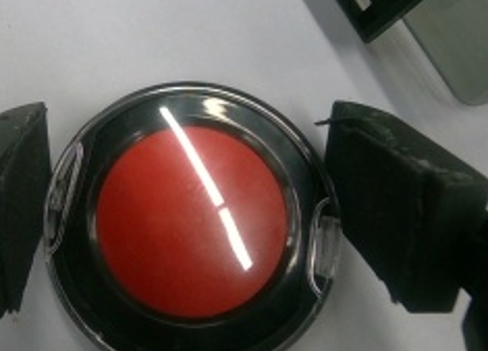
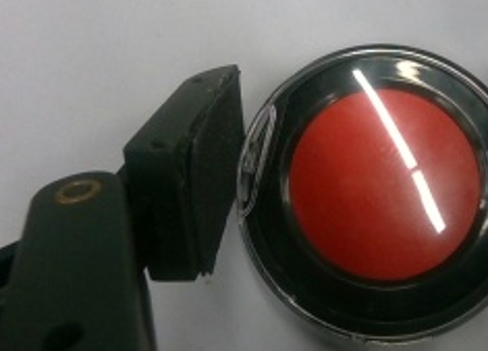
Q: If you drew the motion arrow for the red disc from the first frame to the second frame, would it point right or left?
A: right
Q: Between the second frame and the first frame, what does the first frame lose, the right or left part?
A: left
